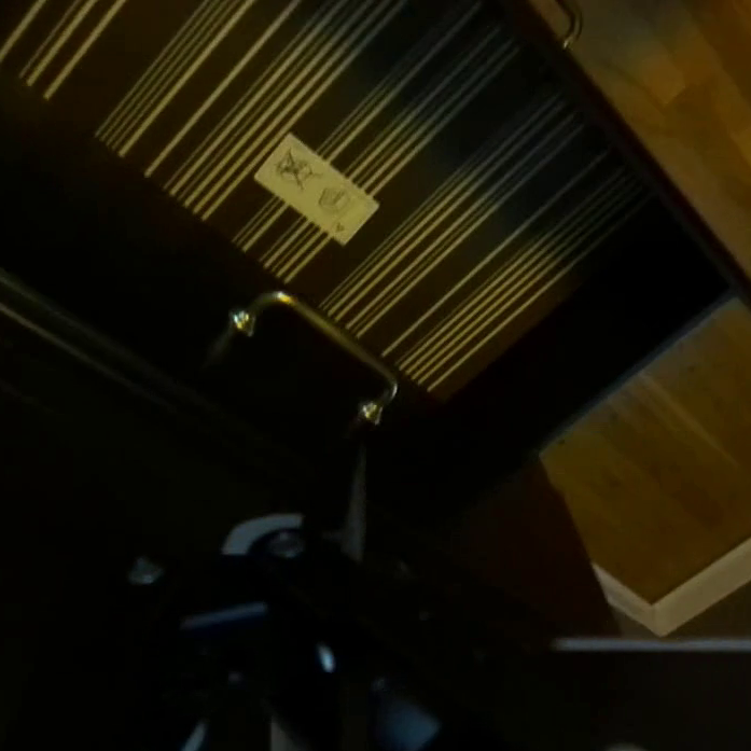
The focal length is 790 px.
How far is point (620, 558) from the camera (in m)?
2.15
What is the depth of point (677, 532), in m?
2.13
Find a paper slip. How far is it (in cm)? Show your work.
Pixel: (316, 190)
Endpoints: (272, 155), (362, 226)
Apparent span = sqrt((362 - 272)^2 + (226 - 155)^2) = 115 px
True span: about 9.8 cm
Distance from the camera = focal length * true span / apparent span = 790 * 9.8 / 115 = 67.3 cm
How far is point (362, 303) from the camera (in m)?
0.75
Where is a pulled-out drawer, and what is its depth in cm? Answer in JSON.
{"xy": [482, 290], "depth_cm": 76.0}
